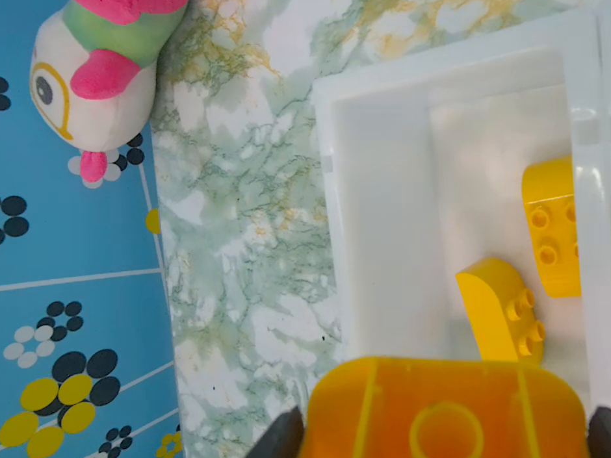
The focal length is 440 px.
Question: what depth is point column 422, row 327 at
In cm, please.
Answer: 23.3 centimetres.

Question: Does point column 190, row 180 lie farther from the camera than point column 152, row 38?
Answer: Yes.

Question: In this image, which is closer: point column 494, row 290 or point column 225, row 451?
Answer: Point column 494, row 290.

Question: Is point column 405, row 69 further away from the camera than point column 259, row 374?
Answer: No.

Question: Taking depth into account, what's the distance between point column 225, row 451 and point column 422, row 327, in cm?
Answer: 31.7 centimetres.

